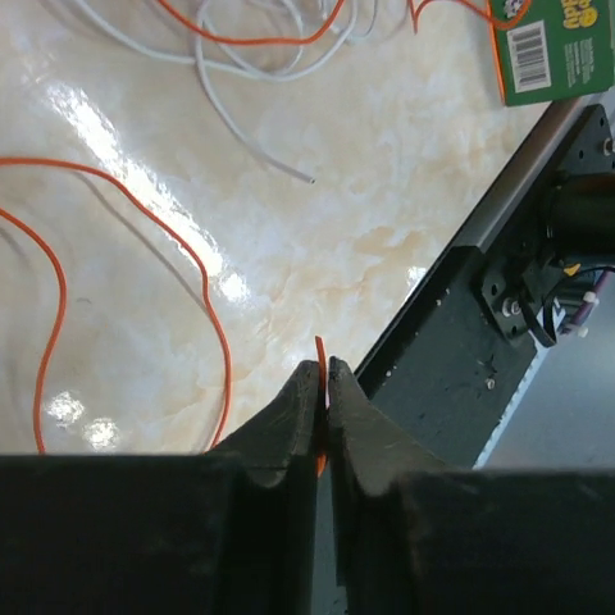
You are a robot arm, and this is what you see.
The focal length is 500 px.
Q1. Straight-line check: does the barcode at (527, 39) lie within 60 centimetres of the fingertips? Return a boolean.
A1. true

Q2. So in this frame, is the box at (573, 48) off to the right or the left of the gripper?
A2. right

Q3. If the gripper were moved 50 centimetres forward, would its fingertips pass beyond the box at (573, 48)? Return a boolean.
A3. true

